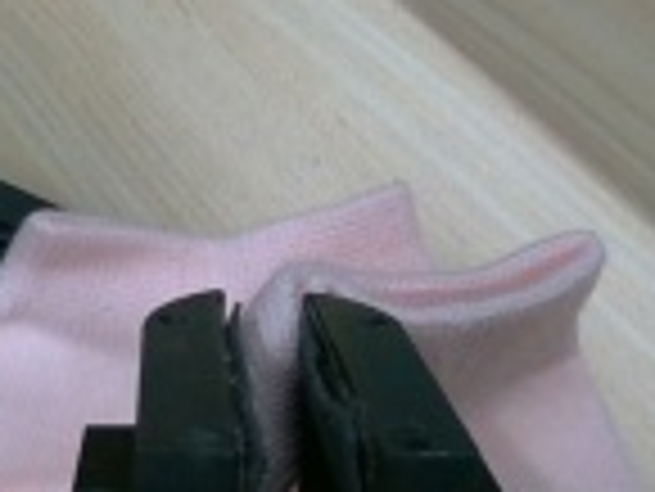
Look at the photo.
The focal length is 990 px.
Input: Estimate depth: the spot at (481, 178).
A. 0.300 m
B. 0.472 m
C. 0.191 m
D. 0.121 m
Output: C.
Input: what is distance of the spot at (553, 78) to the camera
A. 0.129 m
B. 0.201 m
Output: B.
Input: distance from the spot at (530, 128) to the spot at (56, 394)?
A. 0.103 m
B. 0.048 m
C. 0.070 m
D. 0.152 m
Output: A.
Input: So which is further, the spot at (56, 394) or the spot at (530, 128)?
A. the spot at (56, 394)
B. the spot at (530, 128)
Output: B.
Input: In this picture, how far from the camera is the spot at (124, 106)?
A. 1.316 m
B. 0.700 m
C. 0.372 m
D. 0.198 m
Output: D.
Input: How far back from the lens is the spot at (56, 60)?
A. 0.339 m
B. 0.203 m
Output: B.
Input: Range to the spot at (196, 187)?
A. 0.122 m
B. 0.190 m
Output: B.
